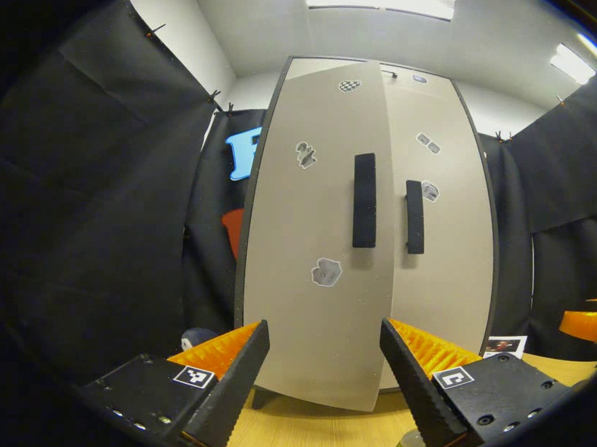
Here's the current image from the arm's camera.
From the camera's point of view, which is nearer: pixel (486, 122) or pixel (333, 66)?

Pixel (333, 66).

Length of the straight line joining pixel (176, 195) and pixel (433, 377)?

1.042 m.

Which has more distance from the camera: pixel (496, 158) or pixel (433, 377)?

Pixel (496, 158).

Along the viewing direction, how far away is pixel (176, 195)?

0.901 m.

